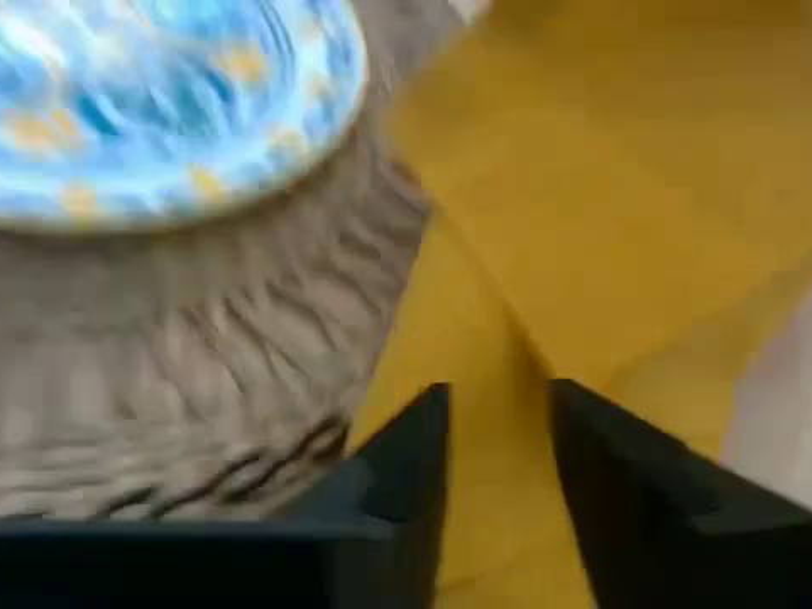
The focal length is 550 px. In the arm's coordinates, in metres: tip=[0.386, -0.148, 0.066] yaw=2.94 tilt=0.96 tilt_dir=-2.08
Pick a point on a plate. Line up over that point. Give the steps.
Plate: at (112, 115)
Going straight down, the gripper lands at: (390, 487)
Offset right in the picture ~ -0.107 m
Offset up in the picture ~ 0.109 m
Picture right, in the arm's axes = (cos(yaw), sin(yaw)) = (cos(2.94), sin(2.94)) = (-0.980, 0.200)
Picture up, in the arm's axes = (-sin(yaw), cos(yaw)) = (-0.200, -0.980)
Move = offset right * picture right + offset up * picture up = -0.107 * (-0.980, 0.200) + 0.109 * (-0.200, -0.980) = (0.083, -0.128) m
New position = tip + move = (0.386, -0.148) + (0.083, -0.128) = (0.469, -0.276) m
Distance to move = sqrt(0.083**2 + (-0.128)**2) = 0.153 m
Lined up before the move (within 0.02 m)? 0.153 >= 0.02, so no
